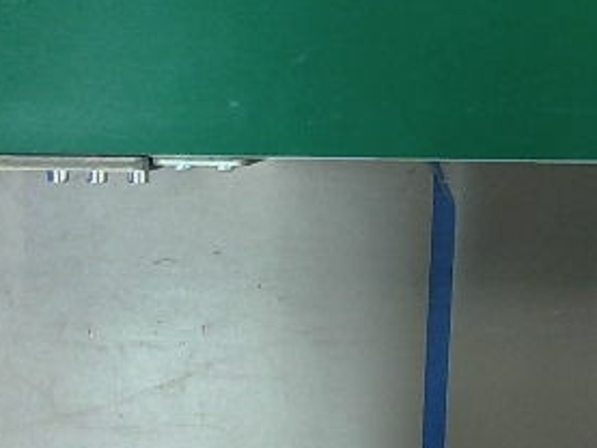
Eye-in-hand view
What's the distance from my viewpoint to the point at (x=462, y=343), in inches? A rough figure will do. Approx. 17in
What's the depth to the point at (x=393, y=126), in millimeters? Approx. 350mm
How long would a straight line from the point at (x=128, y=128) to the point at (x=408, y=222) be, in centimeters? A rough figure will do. Approx. 13cm
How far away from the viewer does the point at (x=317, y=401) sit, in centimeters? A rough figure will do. Approx. 44cm
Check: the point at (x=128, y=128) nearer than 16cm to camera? No
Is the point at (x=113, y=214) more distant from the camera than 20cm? Yes
